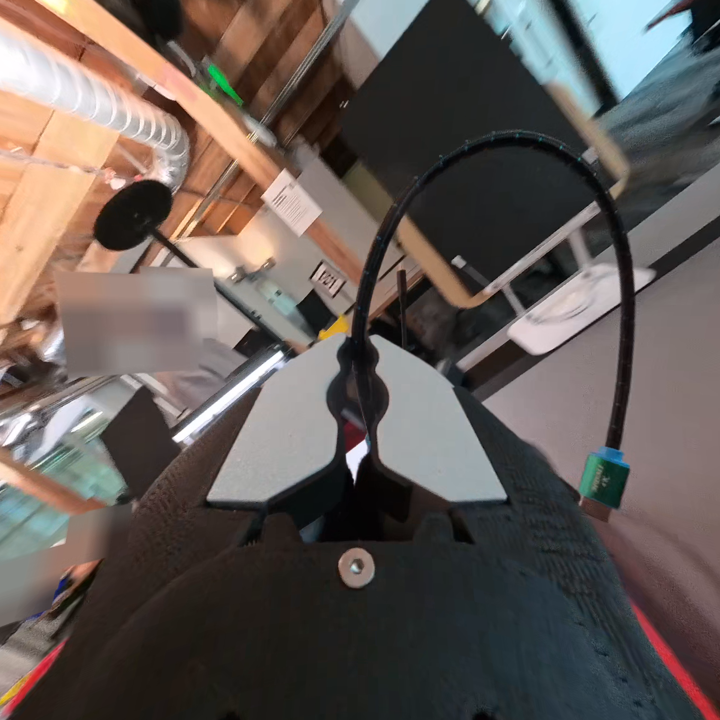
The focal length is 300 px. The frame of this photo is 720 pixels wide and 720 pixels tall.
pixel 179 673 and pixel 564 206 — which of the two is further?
pixel 564 206

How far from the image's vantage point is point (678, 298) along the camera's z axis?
1.517ft

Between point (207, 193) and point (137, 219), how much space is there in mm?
3443

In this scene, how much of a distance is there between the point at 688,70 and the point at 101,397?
8239 millimetres

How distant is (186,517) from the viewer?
0.198ft

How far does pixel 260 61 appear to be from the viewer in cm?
381.6

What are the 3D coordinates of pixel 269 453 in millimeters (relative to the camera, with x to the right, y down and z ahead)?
(-22, 23, 74)

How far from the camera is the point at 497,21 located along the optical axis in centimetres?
351.5

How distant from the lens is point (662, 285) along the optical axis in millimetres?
501

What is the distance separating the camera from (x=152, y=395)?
2.905 feet

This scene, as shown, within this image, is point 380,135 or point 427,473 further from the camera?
point 380,135

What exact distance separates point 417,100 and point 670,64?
5061 mm

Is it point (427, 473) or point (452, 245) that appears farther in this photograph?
point (452, 245)

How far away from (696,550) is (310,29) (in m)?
5.92

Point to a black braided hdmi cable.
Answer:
(506, 136)

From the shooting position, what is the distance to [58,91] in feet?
4.94

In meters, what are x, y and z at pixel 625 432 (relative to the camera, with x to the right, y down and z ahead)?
(0.337, 0.092, 0.384)

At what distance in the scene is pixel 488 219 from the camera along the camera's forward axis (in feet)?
1.82
